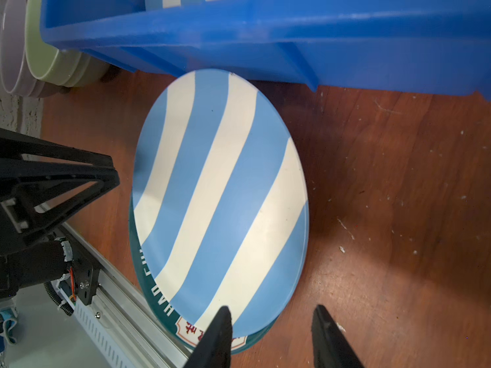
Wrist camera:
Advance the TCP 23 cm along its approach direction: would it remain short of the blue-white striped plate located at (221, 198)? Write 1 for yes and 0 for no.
0
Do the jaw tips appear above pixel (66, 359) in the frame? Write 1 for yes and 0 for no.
1
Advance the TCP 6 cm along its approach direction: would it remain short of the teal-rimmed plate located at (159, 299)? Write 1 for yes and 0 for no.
1
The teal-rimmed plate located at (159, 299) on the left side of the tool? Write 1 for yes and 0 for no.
1
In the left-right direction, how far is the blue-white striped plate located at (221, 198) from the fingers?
left by 3.9 cm
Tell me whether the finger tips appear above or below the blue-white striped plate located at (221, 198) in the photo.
below
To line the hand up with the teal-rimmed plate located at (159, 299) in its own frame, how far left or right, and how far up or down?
left by 11.3 cm / down by 10.8 cm
